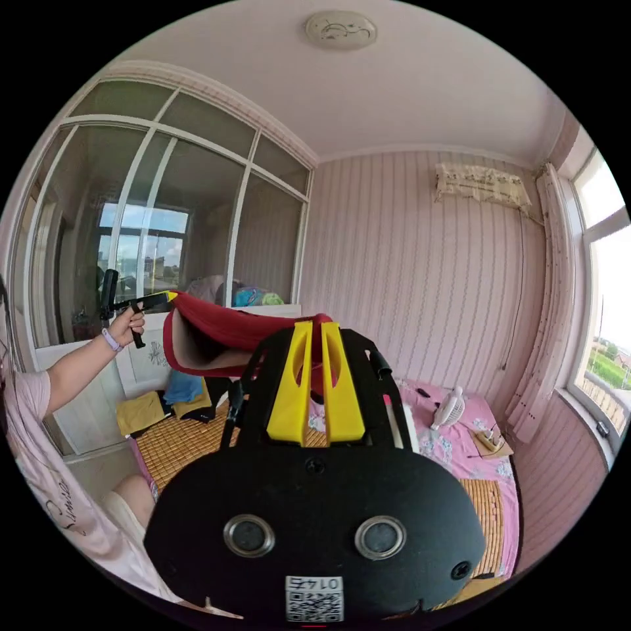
Along the optical axis, the spot at <379, 344> is offset behind the spot at <462, 269> by 0.50 metres.
Between the spot at <416, 178> and the spot at <363, 419>, the one that comes first in depth is the spot at <363, 419>.
Measured from the camera, the spot at <463, 278> is 1.25 metres away.
Seen from the camera, the spot at <480, 355> lies at a depth of 1.23 metres.
The distance of the spot at <473, 259> from the spot at <462, 269> is about 0.14 metres.
Along the camera's viewing axis, the spot at <473, 259> is 1.18 metres out.
